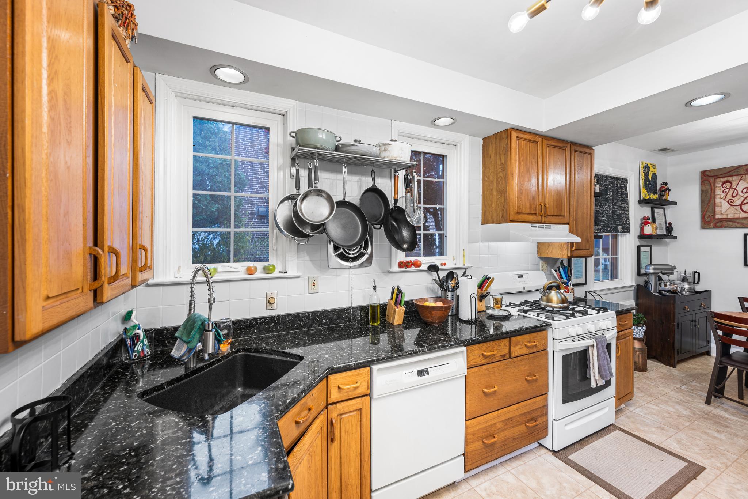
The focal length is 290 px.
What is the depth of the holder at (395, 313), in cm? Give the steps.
Edge pixels: (391, 300), (391, 323)
Physical span ≈ 16.7 cm
Apparent span = 323 - 300 = 23 px
Distance = focal length × physical span / apparent span = 290 × 16.7 / 23 = 210.6 cm
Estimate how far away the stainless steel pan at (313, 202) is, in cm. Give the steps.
Edge pixels: (296, 204), (335, 204)
Physical span ≈ 22.8 cm
Apparent span = 335 - 296 = 39 px
Distance = focal length × physical span / apparent span = 290 × 22.8 / 39 = 169.5 cm
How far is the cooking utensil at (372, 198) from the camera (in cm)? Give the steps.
Edge pixels: (372, 168), (379, 228)
Physical span ≈ 41.0 cm
Apparent span = √((379 - 372)² + (228 - 168)²) = 60 px
Distance = focal length × physical span / apparent span = 290 × 41.0 / 60 = 198.2 cm
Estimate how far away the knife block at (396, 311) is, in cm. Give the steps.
Edge pixels: (392, 301), (392, 324)
Physical span ≈ 16.4 cm
Apparent span = 324 - 301 = 23 px
Distance = focal length × physical span / apparent span = 290 × 16.4 / 23 = 206.8 cm
